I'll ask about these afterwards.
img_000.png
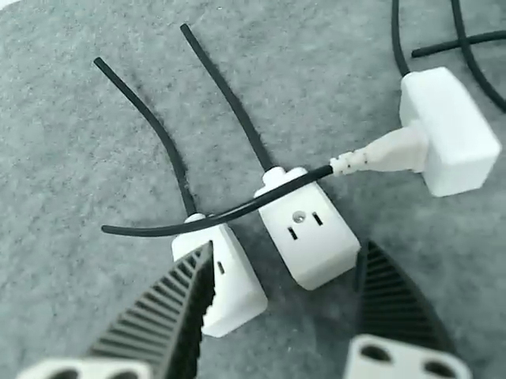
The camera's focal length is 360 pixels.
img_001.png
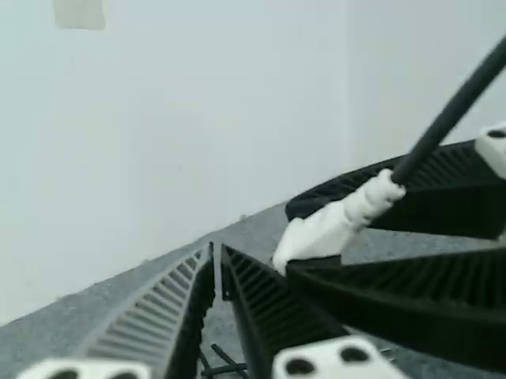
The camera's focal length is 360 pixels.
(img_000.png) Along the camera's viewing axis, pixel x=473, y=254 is 5.7 inches out.
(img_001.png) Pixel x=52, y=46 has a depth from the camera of 16.4 inches.
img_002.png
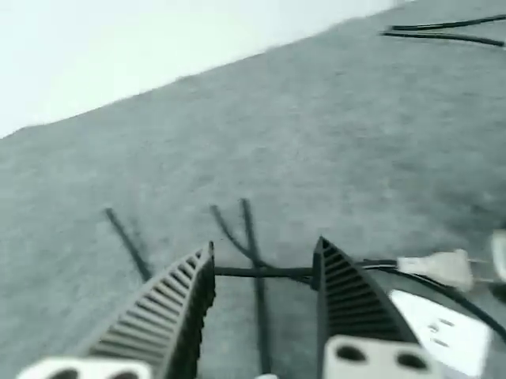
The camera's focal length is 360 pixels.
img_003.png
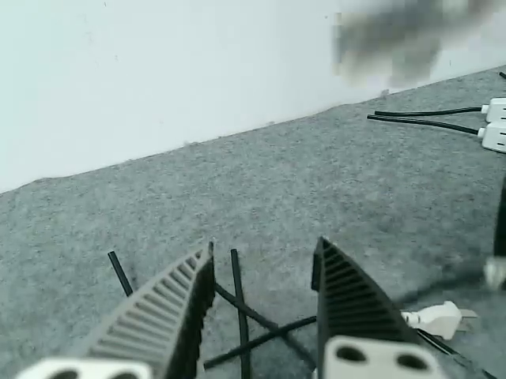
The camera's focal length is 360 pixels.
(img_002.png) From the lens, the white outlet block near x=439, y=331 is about 7.3 inches away.
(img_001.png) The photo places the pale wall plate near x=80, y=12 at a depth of 16.9 inches.
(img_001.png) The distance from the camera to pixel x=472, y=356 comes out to 2.8 inches.
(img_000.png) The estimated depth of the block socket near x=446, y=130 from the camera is 5.4 inches.
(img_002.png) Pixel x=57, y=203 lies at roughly 12.7 inches from the camera.
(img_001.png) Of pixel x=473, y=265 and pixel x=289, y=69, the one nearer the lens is pixel x=473, y=265.
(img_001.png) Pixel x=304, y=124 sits 28.4 inches from the camera.
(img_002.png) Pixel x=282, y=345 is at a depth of 8.3 inches.
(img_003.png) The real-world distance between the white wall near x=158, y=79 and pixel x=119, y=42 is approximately 2.2 inches.
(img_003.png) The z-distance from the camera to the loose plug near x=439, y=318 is 9.0 inches.
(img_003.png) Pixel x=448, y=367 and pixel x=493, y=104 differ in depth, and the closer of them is pixel x=448, y=367.
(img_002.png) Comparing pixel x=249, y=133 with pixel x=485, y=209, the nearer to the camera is pixel x=485, y=209.
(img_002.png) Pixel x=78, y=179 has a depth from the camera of 13.4 inches.
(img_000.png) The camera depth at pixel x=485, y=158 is 5.1 inches.
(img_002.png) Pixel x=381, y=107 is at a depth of 13.7 inches.
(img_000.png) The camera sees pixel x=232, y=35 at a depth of 9.3 inches.
